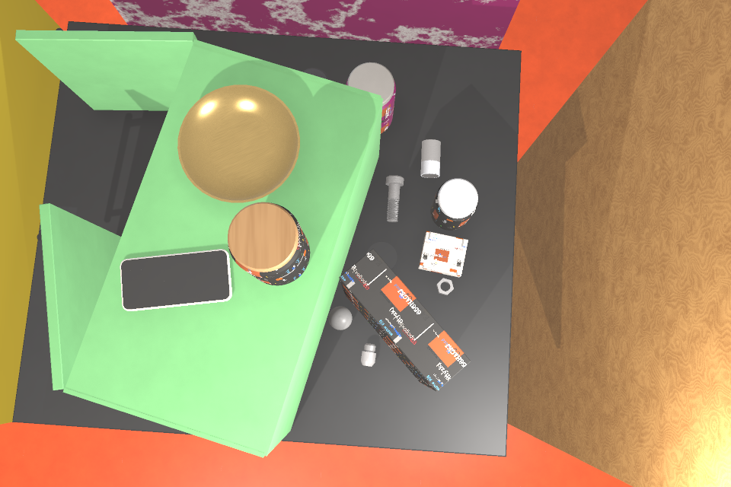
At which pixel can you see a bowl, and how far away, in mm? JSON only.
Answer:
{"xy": [238, 143], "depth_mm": 955}

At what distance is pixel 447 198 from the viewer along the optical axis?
1.127 metres

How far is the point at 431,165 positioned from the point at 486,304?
0.844 ft

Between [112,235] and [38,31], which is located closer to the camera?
[38,31]

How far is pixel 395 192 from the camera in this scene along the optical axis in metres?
1.222

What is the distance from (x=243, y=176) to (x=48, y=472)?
1564 mm

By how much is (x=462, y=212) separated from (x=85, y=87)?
644mm

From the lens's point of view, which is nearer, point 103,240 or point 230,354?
point 230,354

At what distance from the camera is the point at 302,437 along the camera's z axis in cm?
118.5

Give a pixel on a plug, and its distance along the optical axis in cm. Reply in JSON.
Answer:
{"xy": [368, 354], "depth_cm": 118.2}

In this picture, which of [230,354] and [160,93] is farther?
[160,93]

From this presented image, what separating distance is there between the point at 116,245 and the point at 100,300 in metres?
0.285

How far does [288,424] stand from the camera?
1.111 meters

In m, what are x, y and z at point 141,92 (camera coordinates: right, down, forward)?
(-0.372, -0.251, 1.178)

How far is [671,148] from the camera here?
3.206 ft

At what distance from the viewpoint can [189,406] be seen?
0.906 meters

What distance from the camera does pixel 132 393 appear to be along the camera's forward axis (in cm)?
90.9

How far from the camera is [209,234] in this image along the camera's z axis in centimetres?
94.0

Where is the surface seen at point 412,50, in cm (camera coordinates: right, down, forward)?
(8.5, -35.0, 128.7)
